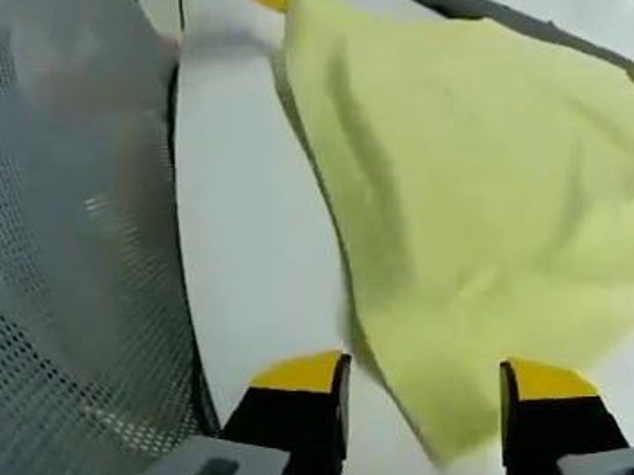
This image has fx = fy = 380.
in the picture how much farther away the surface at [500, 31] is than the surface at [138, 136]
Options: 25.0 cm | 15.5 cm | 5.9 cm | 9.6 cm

9.6 cm

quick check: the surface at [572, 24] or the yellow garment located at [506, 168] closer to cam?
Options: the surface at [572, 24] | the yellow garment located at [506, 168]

the yellow garment located at [506, 168]

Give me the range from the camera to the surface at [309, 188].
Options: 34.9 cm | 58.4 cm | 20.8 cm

20.8 cm

